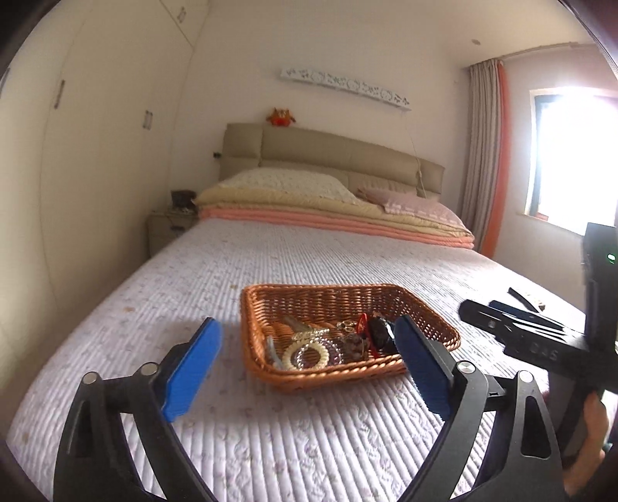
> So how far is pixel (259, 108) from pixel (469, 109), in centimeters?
I get 217.4 centimeters.
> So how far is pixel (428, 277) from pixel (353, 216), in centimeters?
I get 61.4 centimeters.
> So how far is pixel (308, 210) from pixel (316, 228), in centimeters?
I get 9.6 centimeters.
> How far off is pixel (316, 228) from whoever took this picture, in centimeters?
Depth: 118.4 centimeters.
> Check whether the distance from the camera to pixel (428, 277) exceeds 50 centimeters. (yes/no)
yes
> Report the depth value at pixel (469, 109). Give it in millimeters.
Around 1761 millimeters.
